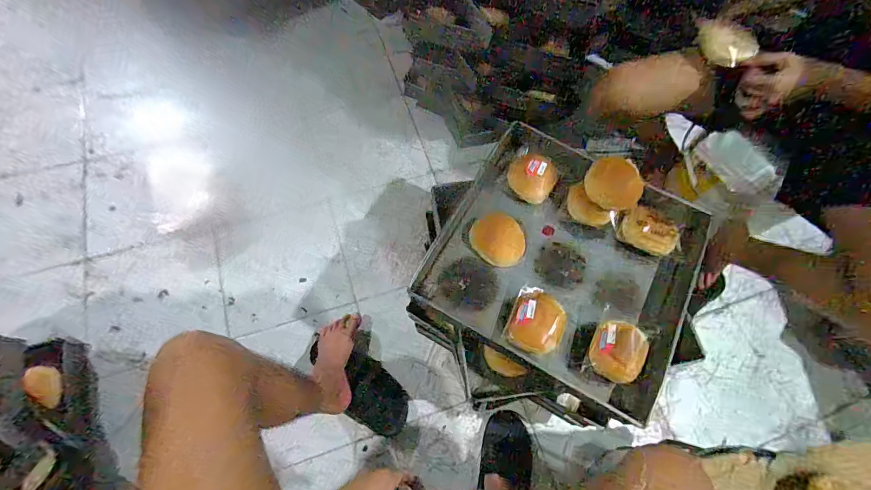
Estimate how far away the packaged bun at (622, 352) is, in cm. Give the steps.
Endpoints: (630, 323), (608, 380)
True span ≈ 9.9 cm
Apparent span = √((630 - 608)² + (380 - 323)²) = 61 px
Focal length ≈ 400 px
Distance from the camera = focal length × true span / apparent span = 400 × 9.9 / 61 = 64.9 cm
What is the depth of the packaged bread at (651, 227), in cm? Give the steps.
Endpoints: (617, 216), (679, 244)
True span ≈ 12.8 cm
Apparent span = √((679 - 617)² + (244 - 216)²) = 68 px
Distance from the camera = focal length × true span / apparent span = 400 × 12.8 / 68 = 75.3 cm
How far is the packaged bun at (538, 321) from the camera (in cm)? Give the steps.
Endpoints: (548, 294), (526, 351)
True span ≈ 10.4 cm
Apparent span = √((548 - 526)² + (351 - 294)²) = 61 px
Distance from the camera = focal length × true span / apparent span = 400 × 10.4 / 61 = 68.2 cm
